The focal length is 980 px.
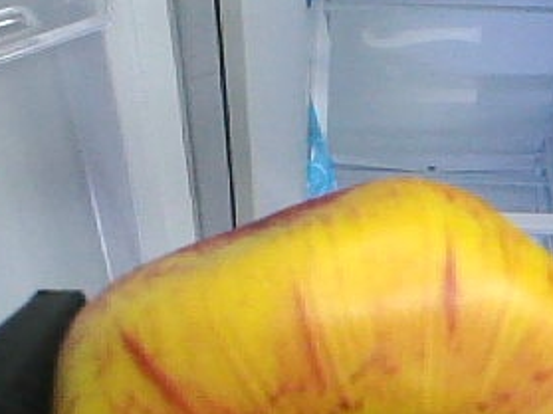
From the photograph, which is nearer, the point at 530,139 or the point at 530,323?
the point at 530,323

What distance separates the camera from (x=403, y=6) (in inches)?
42.05

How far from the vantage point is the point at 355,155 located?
1.243 metres

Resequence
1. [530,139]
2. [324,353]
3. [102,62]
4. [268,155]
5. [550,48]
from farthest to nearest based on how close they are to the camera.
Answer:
[530,139], [550,48], [268,155], [102,62], [324,353]

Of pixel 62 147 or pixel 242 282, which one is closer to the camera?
pixel 242 282

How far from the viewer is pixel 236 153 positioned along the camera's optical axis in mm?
554

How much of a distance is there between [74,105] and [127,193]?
49mm

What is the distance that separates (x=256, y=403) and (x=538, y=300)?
0.092ft

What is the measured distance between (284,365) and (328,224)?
0.57 inches

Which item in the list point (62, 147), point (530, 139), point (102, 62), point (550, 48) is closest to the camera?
point (102, 62)

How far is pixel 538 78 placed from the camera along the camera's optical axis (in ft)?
3.715

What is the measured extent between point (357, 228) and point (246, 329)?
14 millimetres

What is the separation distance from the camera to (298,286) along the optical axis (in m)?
0.091

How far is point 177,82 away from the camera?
0.451m

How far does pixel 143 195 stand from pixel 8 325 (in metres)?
0.348

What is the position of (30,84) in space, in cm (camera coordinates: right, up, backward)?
(-10.4, 5.3, -42.2)

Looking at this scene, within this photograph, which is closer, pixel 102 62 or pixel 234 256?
pixel 234 256

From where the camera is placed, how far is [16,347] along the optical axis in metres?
0.109

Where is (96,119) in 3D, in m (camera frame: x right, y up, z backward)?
(-0.078, 0.038, -0.432)

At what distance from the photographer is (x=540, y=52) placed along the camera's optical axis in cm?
110.5

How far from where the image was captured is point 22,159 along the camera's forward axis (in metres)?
0.448

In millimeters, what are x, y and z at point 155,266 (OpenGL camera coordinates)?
(-13, -6, -105)
